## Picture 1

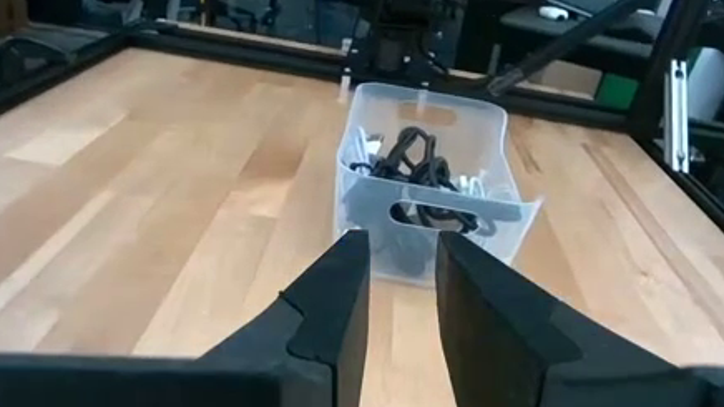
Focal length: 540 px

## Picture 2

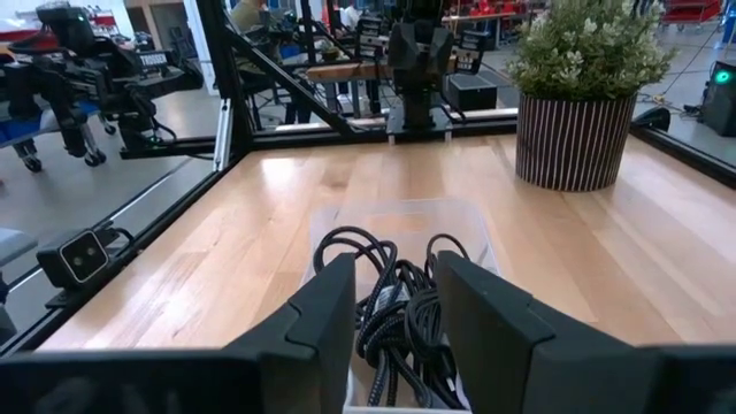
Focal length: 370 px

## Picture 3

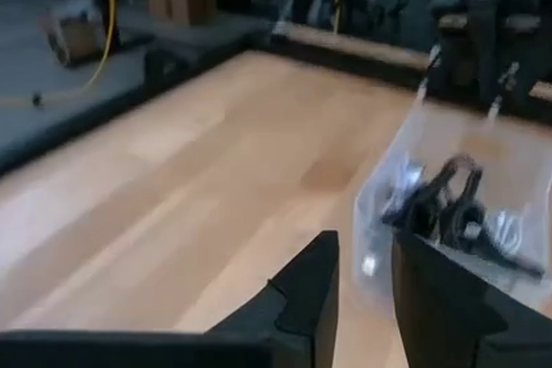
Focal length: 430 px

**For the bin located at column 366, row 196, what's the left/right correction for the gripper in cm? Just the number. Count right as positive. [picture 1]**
-0.2

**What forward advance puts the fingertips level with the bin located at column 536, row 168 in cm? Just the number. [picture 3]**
30.2

